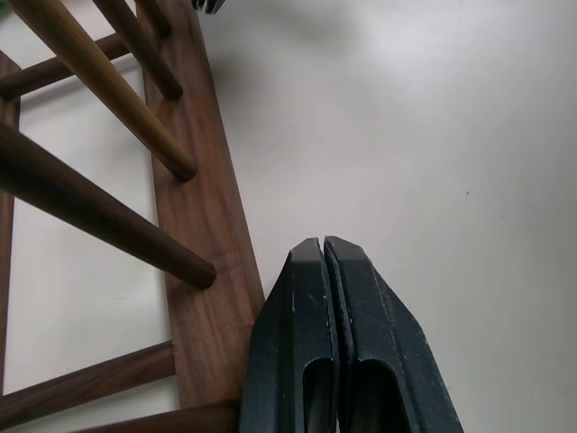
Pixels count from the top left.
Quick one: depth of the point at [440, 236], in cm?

11.8

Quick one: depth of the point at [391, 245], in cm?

12.0

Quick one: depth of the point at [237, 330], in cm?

9.6

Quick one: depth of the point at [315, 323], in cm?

6.4

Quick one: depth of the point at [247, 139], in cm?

15.0

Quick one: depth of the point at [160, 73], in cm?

13.2

